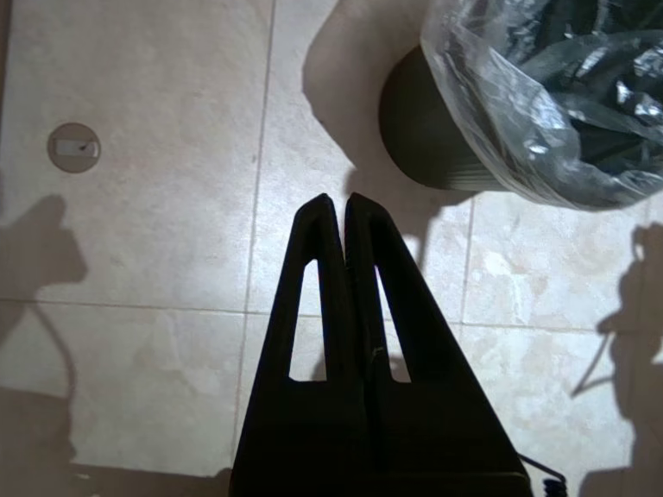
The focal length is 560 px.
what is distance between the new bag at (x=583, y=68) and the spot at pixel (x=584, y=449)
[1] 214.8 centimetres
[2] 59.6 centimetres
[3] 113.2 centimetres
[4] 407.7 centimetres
[2] 59.6 centimetres
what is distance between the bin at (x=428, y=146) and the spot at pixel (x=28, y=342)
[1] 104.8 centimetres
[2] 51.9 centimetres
[2] 51.9 centimetres
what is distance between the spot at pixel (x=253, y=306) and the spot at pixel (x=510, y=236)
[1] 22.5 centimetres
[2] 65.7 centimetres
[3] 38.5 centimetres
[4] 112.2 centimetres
[3] 38.5 centimetres
